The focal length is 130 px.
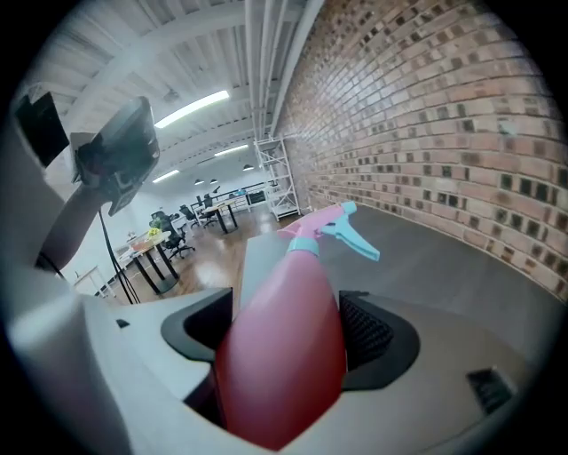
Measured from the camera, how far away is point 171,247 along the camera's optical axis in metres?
2.392

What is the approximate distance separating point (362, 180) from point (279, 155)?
315.8 cm

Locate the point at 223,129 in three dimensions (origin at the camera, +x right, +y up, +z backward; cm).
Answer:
(-184.3, 284.8, -330.0)

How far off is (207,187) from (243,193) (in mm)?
1487

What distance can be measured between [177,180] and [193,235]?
2.460m

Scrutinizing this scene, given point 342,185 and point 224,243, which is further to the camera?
point 224,243

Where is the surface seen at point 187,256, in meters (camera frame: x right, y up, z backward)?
(-2.174, -0.720, -2.568)

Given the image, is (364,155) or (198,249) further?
(198,249)

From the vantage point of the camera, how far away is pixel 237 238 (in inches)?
112.71

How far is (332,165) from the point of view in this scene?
127.3 centimetres

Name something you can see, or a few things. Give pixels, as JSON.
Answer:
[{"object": "white shelf rack", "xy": [271, 173]}, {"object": "pink spray bottle", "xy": [281, 373]}]

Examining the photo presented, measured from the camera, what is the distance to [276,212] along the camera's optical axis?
334.3 cm

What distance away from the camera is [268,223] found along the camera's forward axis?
130.31 inches

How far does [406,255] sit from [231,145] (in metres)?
5.785

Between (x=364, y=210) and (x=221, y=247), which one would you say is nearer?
(x=364, y=210)

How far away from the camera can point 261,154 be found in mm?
2839

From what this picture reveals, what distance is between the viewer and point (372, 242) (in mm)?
467

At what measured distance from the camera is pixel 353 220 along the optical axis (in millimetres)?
679
